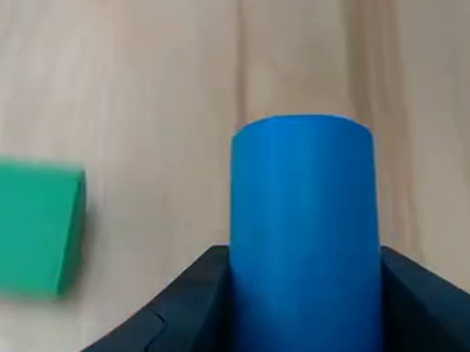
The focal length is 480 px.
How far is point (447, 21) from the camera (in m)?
0.220
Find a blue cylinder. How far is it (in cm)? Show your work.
Location: (305, 262)
Edge pixels: (232, 284), (380, 284)
Apparent size = 380 - 232 = 148 px
Physical size ≈ 2.7 cm
Distance from the camera = focal length * physical size / apparent size = 480 * 2.7 / 148 = 8.8 cm
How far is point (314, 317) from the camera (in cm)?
7.9
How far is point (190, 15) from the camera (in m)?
0.193
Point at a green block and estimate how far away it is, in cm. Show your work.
Location: (18, 227)
Edge pixels: (11, 296), (27, 160)
Apparent size = sqrt((27 - 11)^2 + (296 - 160)^2) = 137 px
Physical size ≈ 3.9 cm
Distance from the camera = focal length * physical size / apparent size = 480 * 3.9 / 137 = 13.7 cm
